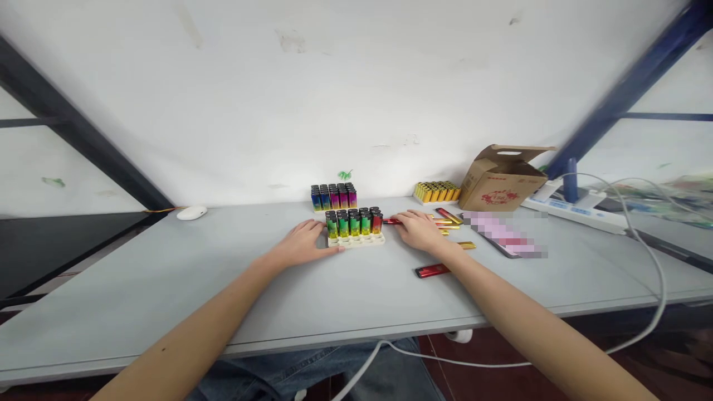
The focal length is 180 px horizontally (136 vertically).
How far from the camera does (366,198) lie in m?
0.561

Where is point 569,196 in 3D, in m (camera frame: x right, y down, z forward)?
(0.601, -0.018, 0.511)

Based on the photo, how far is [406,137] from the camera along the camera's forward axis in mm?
445

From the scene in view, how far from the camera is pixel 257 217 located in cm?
46.9

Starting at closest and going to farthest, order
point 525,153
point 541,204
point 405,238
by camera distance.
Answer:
point 405,238 → point 525,153 → point 541,204

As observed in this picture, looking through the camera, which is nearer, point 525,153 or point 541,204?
point 525,153

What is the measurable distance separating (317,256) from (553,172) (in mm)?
741

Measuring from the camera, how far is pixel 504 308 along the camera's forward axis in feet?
0.729

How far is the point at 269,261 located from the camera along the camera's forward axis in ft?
0.890

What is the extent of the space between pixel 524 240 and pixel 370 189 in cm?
38.1

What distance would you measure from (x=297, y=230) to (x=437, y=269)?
0.270 m

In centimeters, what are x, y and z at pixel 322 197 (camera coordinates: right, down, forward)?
(-9.4, -1.3, 44.9)

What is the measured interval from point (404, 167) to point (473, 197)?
0.207m

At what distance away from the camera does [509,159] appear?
43.9cm

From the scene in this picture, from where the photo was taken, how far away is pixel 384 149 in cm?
46.3

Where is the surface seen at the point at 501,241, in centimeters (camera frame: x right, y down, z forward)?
(29.5, 11.1, 37.0)

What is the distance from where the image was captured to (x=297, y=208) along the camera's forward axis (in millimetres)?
494

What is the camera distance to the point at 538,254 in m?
0.345

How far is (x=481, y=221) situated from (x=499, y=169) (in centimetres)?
19.4

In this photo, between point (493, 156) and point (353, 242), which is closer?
point (353, 242)

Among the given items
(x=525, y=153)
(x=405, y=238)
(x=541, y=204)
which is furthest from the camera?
(x=541, y=204)

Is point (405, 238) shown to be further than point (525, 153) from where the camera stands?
No

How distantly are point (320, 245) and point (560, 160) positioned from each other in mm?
736
